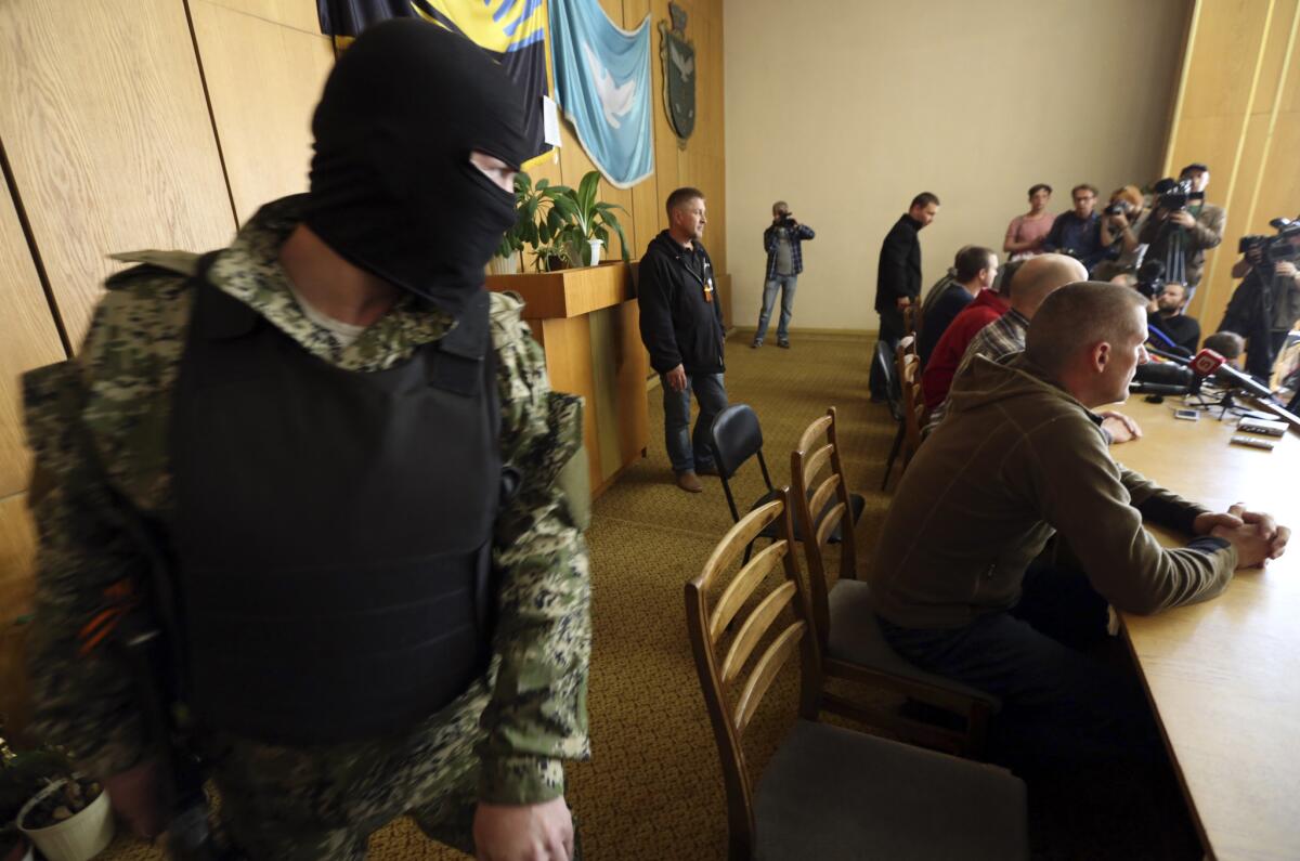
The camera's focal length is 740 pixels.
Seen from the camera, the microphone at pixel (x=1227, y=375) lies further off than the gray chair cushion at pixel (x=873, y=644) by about 67.8cm.
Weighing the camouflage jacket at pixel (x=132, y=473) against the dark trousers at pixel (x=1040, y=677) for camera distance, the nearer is the camouflage jacket.
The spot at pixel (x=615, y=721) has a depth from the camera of 168.6cm.
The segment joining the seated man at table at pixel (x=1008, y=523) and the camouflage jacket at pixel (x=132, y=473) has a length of 122.0cm.
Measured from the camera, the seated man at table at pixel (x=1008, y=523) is 123.9cm away.
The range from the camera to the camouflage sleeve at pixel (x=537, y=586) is 76.9cm.
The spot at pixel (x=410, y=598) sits 74.0cm from the camera.
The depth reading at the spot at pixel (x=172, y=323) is 70.2cm.
